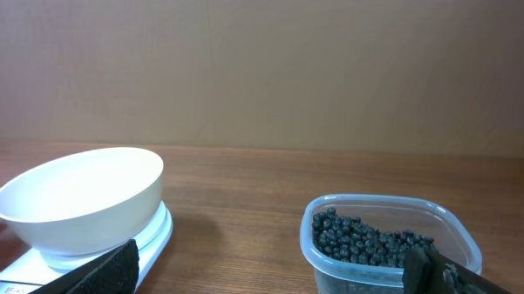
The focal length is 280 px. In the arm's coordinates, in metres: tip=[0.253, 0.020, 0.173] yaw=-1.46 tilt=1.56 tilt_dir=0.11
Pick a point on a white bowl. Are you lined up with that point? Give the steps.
White bowl: pixel (80, 203)
Spot straight below the gripper: below the picture
Offset right in the picture ≈ -0.262 m
Offset up in the picture ≈ 0.235 m
Picture right, in the arm's axes = (cos(yaw), sin(yaw)) = (cos(-1.46), sin(-1.46)) = (0.111, -0.994)
Picture up, in the arm's axes = (-sin(yaw), cos(yaw)) = (0.994, 0.111)
Move = offset right · picture right + offset up · picture up = -0.262 · (0.111, -0.994) + 0.235 · (0.994, 0.111) = (0.205, 0.287) m
Goal = tip + move = (0.253, 0.020) + (0.205, 0.287) = (0.458, 0.307) m
Distance to move = √(0.205² + 0.287²) = 0.353 m
Lined up (within 0.02 m)? 0.353 ≥ 0.02, so no
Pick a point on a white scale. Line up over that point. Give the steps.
White scale: pixel (37, 268)
Spot straight below the gripper: below the picture
Offset right in the picture ≈ -0.262 m
Offset up in the picture ≈ 0.150 m
Picture right, in the arm's axes = (cos(yaw), sin(yaw)) = (cos(-1.46), sin(-1.46)) = (0.111, -0.994)
Picture up, in the arm's axes = (-sin(yaw), cos(yaw)) = (0.994, 0.111)
Move = offset right · picture right + offset up · picture up = -0.262 · (0.111, -0.994) + 0.150 · (0.994, 0.111) = (0.120, 0.277) m
Goal = tip + move = (0.253, 0.020) + (0.120, 0.277) = (0.373, 0.297) m
Distance to move = √(0.120² + 0.277²) = 0.302 m
Lined up to begin with (within 0.02 m)? 0.302 ≥ 0.02, so no
